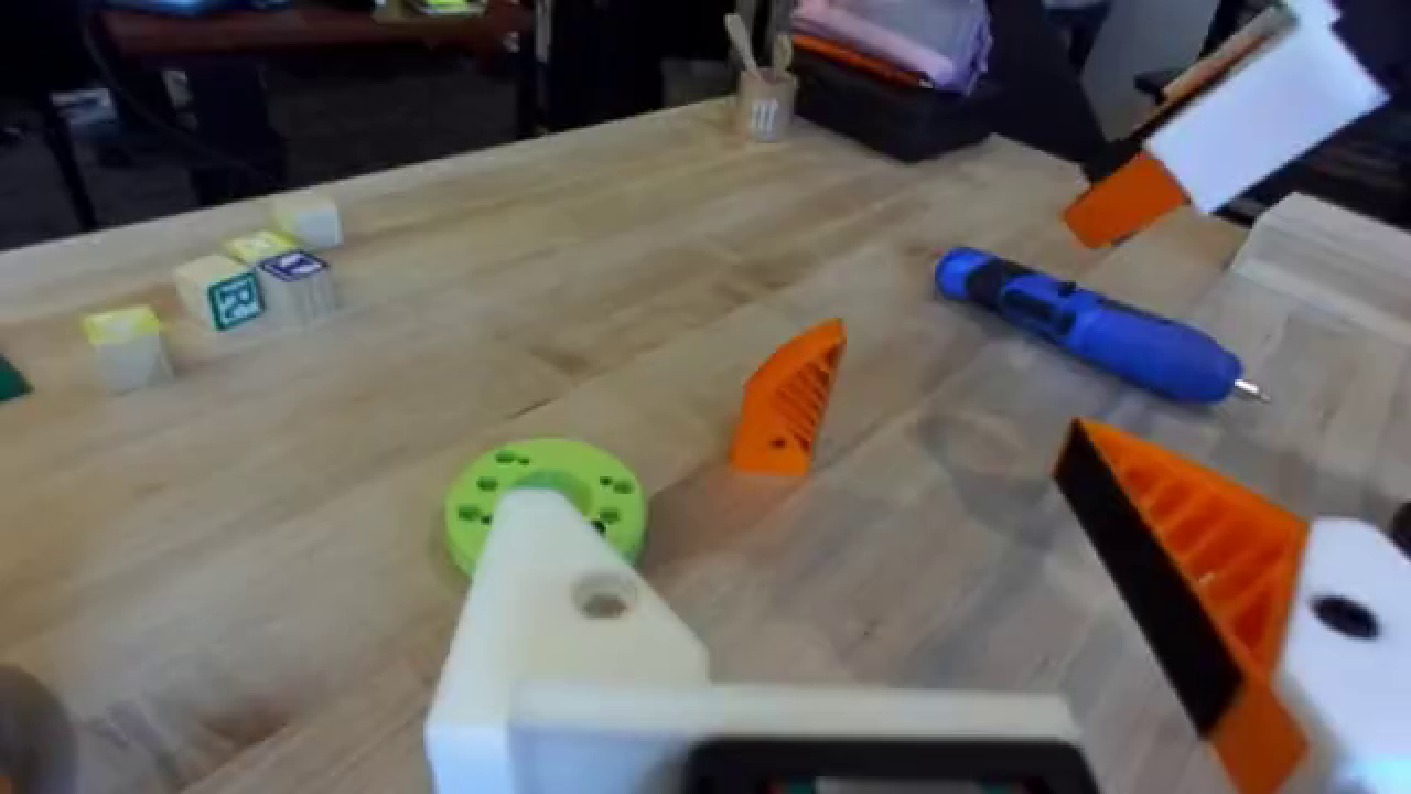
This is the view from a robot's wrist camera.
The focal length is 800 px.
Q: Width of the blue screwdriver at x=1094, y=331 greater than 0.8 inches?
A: yes
